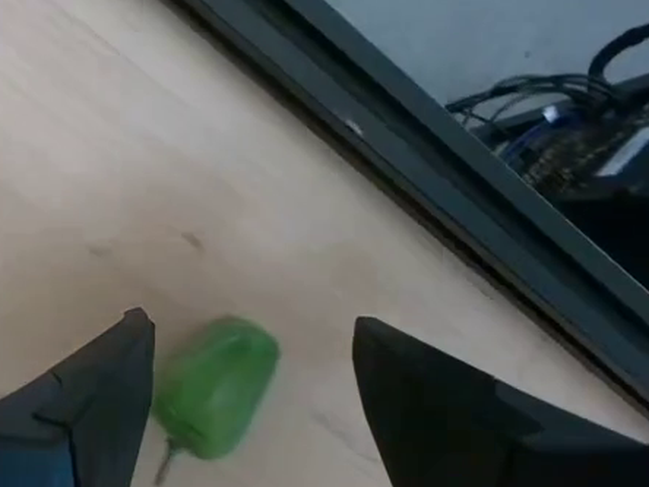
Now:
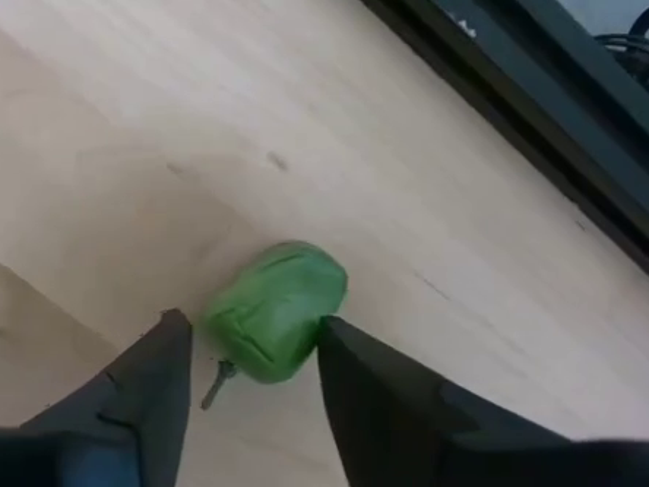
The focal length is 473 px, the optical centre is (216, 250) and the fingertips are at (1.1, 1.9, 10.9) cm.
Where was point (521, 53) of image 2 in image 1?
[404, 146]
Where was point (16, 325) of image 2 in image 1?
out of view
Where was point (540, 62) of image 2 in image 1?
[422, 153]
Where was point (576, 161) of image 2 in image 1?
[468, 240]
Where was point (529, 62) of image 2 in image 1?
[412, 154]
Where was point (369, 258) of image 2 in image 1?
[295, 335]
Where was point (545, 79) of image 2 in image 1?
[429, 169]
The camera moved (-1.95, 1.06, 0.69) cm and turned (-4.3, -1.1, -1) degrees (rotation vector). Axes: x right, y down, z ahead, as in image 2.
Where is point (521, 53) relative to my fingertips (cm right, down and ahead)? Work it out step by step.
Match in image 1: (404, 146)
Lens distortion: small
With the camera's turn undone = (404, 146) rotated by (4.3, 1.1, 1) degrees = (421, 111)
Shift in x = 421 - 521 = -100 px
Pixels from centre = 421 - 216 = 205 px
Depth = (focal length * move right - pixels from centre * move ahead) / shift = (473 * (-1.95) - 205 * 0.69) / (-100) = (-922.35 - 141.45) / (-100) = -1063.8 / (-100) = 10.6 cm
Right of the camera = (x - centre x) * depth / focal length = (521 - 216) * 10.6 / 473 = 6.8 cm
Down from the camera = (y - centre y) * depth / focal length = (53 - 250) * 10.6 / 473 = -4.4 cm
Offset = (right, down, depth) - fingertips = (6.8, -4.4, 10.6) - (1.1, 1.9, 10.9) = (5.7, -6.3, -0.3) cm
Between the fingers? no
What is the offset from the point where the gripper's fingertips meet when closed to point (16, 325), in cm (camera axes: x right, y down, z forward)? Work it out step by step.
Match in image 1: out of view, so can't triangulate
Depth ~ 12.4 cm
Right of the camera = (x - centre x) * depth / focal length = (16 - 216) * 12.4 / 473 = -5.2 cm
Down from the camera = (y - centre y) * depth / focal length = (325 - 250) * 12.4 / 473 = 2.0 cm
Offset = (right, down, depth) - fingertips = (-5.2, 2.0, 12.4) - (1.1, 1.9, 10.9) = (-6.3, 0.1, 1.5) cm
Between the fingers? no
